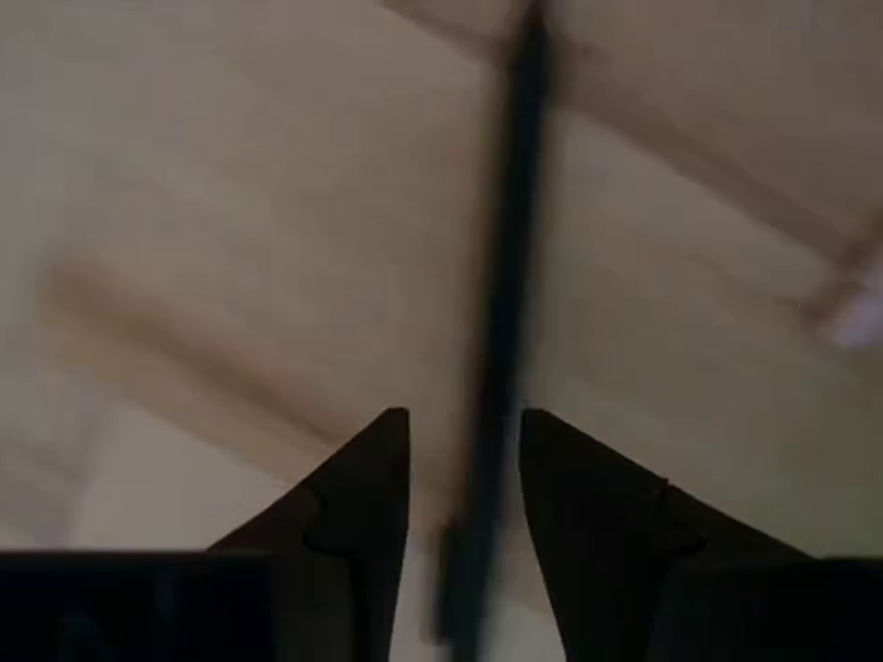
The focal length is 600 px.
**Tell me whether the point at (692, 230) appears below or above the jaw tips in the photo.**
above

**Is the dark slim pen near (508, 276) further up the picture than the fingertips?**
yes

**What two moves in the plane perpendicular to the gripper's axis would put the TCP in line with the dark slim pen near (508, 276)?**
right 0.6 cm, then up 2.7 cm

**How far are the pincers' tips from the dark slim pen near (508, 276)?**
3.2 cm

